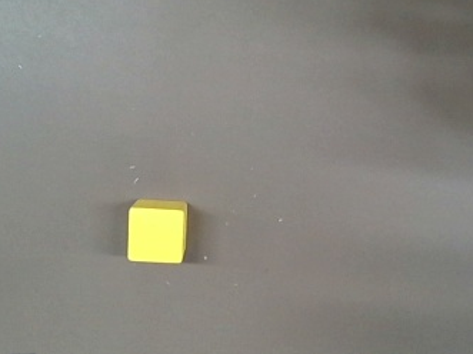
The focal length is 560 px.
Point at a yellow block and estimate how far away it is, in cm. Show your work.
Position in the image: (157, 223)
Opposite edges: (129, 230), (187, 232)
Span in the image = √((187 - 129)² + (232 - 230)²) = 58 px
Actual span ≈ 5.0 cm
Depth = focal length · actual span / span in the image = 560 · 5.0 / 58 = 48.3 cm
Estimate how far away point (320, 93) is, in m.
0.53
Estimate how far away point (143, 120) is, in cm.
53.2
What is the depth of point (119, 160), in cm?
53.6
